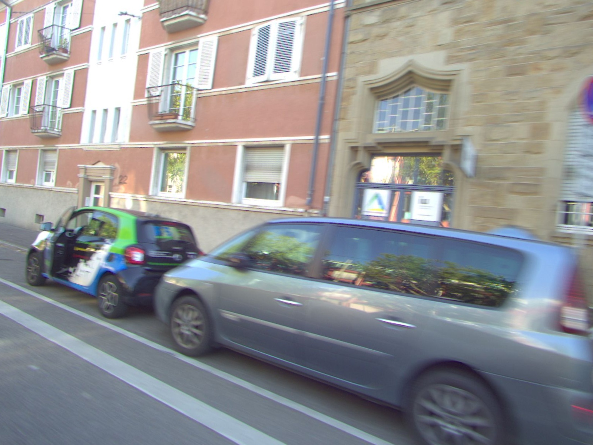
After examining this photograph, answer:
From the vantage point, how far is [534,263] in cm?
252

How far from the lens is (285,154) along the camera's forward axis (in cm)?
919

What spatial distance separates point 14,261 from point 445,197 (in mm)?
10160

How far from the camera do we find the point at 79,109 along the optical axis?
14.6 meters

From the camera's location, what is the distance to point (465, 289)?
2.79 m

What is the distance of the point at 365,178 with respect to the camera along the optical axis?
30.8 ft

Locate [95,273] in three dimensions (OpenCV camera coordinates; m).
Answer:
(-2.97, 0.73, 5.43)

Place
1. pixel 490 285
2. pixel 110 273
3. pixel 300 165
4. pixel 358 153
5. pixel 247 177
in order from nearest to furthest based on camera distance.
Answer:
pixel 490 285, pixel 110 273, pixel 358 153, pixel 300 165, pixel 247 177

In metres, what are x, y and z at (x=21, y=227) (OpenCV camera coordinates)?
(-12.34, 0.21, 16.57)

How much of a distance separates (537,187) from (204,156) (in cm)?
824

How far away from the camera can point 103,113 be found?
13.9 metres

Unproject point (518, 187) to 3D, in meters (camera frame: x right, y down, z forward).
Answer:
(3.94, -0.59, 6.46)

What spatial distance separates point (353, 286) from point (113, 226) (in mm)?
4273

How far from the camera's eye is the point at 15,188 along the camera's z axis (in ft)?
56.3

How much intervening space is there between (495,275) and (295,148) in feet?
22.7

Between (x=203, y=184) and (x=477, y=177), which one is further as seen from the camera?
(x=203, y=184)

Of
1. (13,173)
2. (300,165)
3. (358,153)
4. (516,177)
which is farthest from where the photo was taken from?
(13,173)

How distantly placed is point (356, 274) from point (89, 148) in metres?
14.1

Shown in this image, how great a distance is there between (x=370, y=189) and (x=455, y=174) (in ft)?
6.04

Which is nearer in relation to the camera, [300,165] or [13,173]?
[300,165]

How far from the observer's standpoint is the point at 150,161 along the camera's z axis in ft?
39.7

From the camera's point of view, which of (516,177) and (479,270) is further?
(516,177)

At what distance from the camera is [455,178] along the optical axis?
7351 mm
